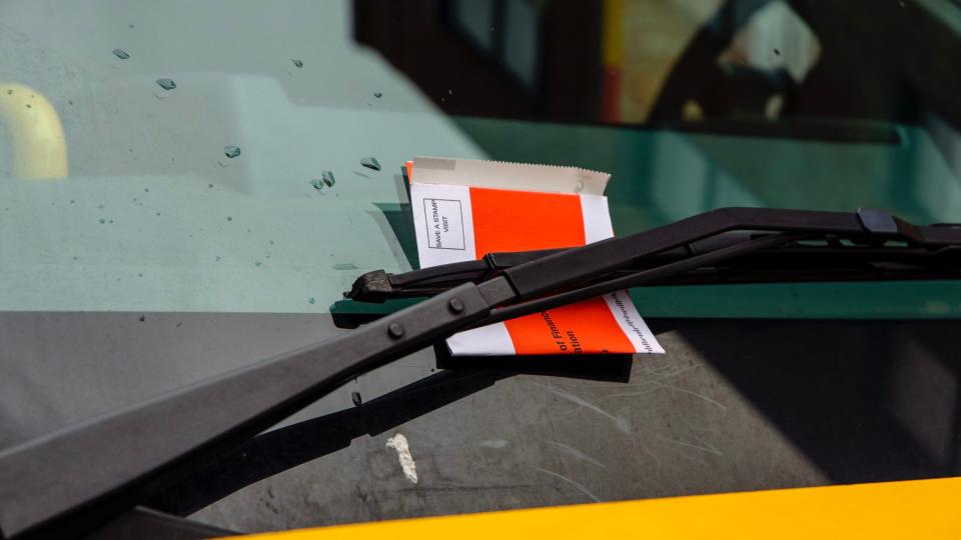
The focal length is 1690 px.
Input: In this picture, how far from the camera is the parking ticket? Give it in inches.
Output: 36.5 in
